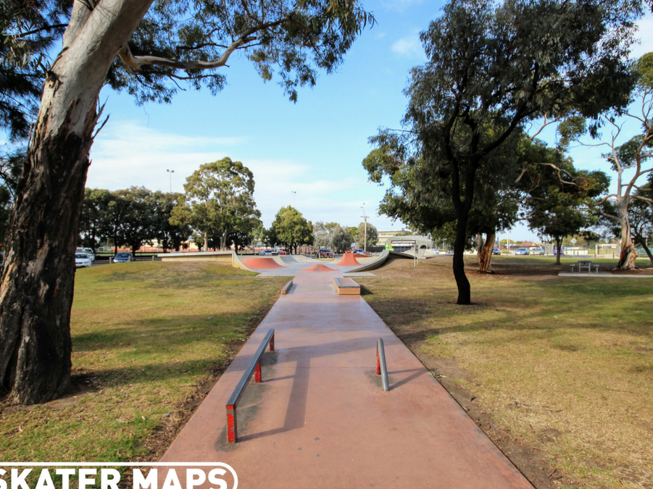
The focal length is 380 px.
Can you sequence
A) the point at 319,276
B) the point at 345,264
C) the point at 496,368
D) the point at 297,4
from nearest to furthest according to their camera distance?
the point at 496,368, the point at 297,4, the point at 319,276, the point at 345,264

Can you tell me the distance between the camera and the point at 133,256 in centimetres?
4297

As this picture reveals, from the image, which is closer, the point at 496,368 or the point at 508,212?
the point at 496,368

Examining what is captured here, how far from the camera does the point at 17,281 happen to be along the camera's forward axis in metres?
4.17

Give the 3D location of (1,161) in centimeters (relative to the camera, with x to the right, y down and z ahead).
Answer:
(-557, -142, 653)

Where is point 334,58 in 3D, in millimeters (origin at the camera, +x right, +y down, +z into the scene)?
(192, -4532, 9422)

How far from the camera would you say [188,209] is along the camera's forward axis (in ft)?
141

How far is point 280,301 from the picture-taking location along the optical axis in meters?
12.2

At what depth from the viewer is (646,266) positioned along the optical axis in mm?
31684

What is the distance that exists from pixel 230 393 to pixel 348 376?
164 centimetres

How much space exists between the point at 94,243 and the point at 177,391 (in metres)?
55.9

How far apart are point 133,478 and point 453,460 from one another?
2.64 m

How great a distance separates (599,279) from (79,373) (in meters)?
24.0

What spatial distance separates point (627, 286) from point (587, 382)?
15753mm

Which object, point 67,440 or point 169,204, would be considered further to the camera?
point 169,204

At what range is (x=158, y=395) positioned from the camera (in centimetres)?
466

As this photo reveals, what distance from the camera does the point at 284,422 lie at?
3933 millimetres

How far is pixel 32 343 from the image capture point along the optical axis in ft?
13.9

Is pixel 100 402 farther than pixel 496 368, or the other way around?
pixel 496 368

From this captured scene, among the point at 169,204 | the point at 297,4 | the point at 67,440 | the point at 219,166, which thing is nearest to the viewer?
the point at 67,440

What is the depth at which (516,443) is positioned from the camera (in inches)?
142

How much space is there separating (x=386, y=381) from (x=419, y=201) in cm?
1067

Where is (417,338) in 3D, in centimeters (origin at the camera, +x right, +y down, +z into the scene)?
(186, 192, 774)
